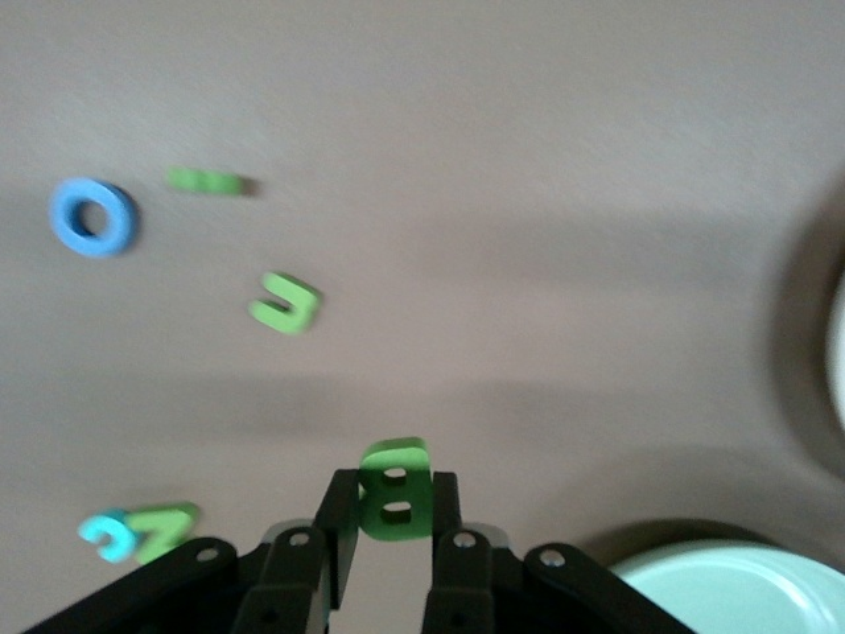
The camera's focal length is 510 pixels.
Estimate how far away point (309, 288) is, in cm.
23.4
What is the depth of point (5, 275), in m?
0.233
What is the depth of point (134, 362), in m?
0.243
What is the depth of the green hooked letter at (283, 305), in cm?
23.6
